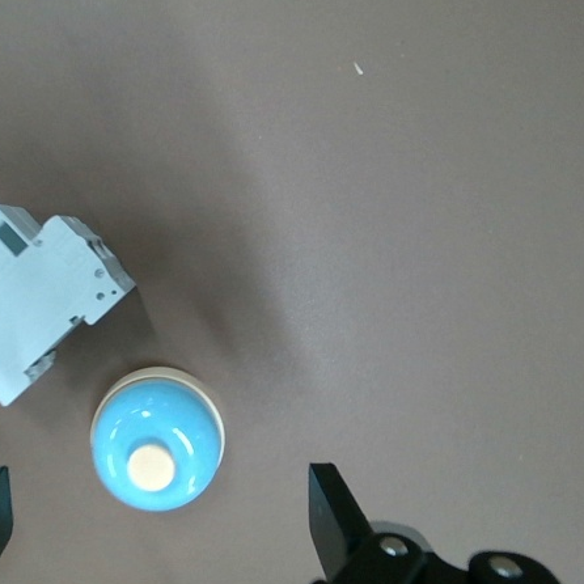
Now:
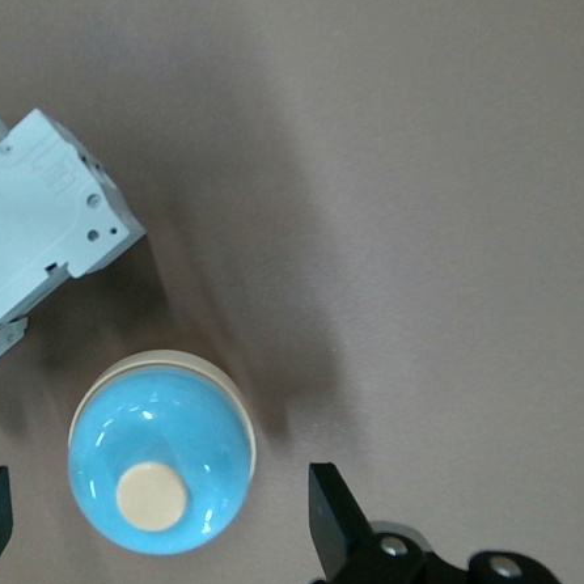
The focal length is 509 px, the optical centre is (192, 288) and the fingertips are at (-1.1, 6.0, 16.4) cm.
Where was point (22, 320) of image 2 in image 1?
[52, 353]
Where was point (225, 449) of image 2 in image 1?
[201, 434]
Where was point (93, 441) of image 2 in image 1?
[109, 435]
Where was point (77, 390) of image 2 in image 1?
[94, 400]
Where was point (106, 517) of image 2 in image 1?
[121, 486]
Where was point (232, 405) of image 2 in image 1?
[204, 403]
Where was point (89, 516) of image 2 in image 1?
[109, 487]
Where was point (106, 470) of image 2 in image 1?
[120, 454]
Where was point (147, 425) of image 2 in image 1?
[145, 421]
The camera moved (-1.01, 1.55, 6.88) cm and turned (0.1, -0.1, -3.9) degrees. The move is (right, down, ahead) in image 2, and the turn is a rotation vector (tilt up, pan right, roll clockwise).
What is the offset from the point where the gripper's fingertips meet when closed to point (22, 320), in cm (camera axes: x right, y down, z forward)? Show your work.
Match in image 1: (52, 353)
Lens distortion: small
Without the rotation = (52, 353) rotated by (-0.1, 0.1, 3.9) degrees = (49, 344)
Parallax in x = 49 − 22 = 27 px
Pixels from centre = 49 − 192 = -143 px
Depth = (focal length × move right − pixels from centre × move ahead) / parallax = (509 × (-1.01) − (-143) × 6.88) / 27 = (-514.09 − (-983.84)) / 27 = 469.75 / 27 = 17.4 cm
Right of the camera = (x − centre x) × depth / focal length = (22 − 192) × 17.4 / 509 = -5.8 cm
Down from the camera = (y − centre y) × depth / focal length = (320 − 288) × 17.4 / 509 = 1.1 cm
Offset = (right, down, depth) − fingertips = (-5.8, 1.1, 17.4) − (-1.1, 6.0, 16.4) = (-4.7, -4.9, 1.0) cm
Would the fingertips close on that exact spot? no
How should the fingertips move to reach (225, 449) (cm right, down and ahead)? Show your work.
Match in image 1: (201, 434)
Lens distortion: small
Without the rotation = (201, 434) rotated by (-0.1, 0.1, 3.9) degrees = (192, 435)
Parallax in x = 192 − 225 = -33 px
Pixels from centre = 192 − 192 = 0 px
Depth = (focal length × move right − pixels from centre × move ahead) / parallax = (509 × (-1.01) − 0 × 6.88) / (-33) = (-514.09 − 0) / (-33) = -514.09 / (-33) = 15.6 cm
Right of the camera = (x − centre x) × depth / focal length = (225 − 192) × 15.6 / 509 = 1.0 cm
Down from the camera = (y − centre y) × depth / focal length = (449 − 288) × 15.6 / 509 = 4.9 cm
Offset = (right, down, depth) − fingertips = (1.0, 4.9, 15.6) − (-1.1, 6.0, 16.4) = (2.1, -1.1, -0.8) cm
Would the fingertips close on that exact spot? maybe
